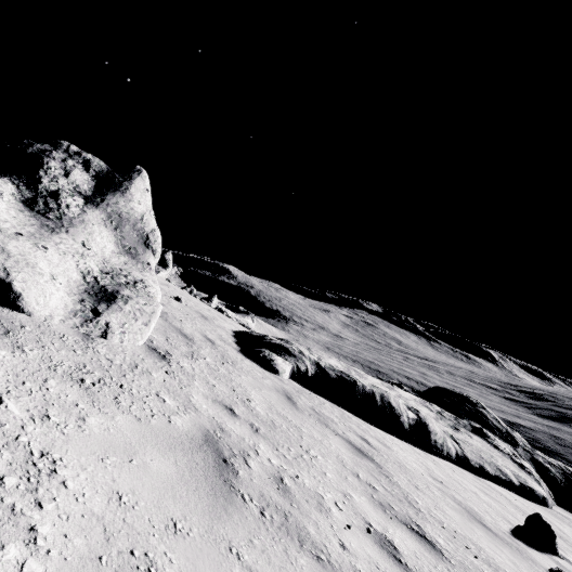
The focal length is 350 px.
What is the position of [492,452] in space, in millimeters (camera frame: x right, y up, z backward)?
(9864, -7955, -16615)

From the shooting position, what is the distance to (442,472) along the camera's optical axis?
895 centimetres

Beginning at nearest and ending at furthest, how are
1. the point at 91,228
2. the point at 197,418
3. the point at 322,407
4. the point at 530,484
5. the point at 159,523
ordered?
the point at 159,523 → the point at 197,418 → the point at 91,228 → the point at 322,407 → the point at 530,484

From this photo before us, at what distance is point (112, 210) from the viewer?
618 cm

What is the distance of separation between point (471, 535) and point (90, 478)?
590cm

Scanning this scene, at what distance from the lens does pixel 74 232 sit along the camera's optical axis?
5307mm

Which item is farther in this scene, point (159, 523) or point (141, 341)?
point (141, 341)

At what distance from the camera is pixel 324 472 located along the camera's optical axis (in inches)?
176

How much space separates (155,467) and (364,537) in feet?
7.38

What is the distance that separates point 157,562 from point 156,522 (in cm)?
28

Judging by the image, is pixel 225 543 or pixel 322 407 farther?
pixel 322 407

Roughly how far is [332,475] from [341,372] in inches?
265

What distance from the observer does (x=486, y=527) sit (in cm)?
641

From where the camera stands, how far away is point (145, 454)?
2.71 metres

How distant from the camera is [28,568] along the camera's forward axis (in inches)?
59.5

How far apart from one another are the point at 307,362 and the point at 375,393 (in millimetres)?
2418

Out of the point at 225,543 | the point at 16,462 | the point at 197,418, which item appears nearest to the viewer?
the point at 16,462

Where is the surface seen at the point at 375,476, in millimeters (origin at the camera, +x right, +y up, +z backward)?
(1420, -3019, -5542)

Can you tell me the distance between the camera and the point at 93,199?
5.97 metres

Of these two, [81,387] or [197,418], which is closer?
[81,387]

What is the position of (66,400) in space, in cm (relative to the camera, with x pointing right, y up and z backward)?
(-173, -91, -278)

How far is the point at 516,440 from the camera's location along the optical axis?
67.3ft

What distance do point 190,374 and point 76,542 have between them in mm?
3373
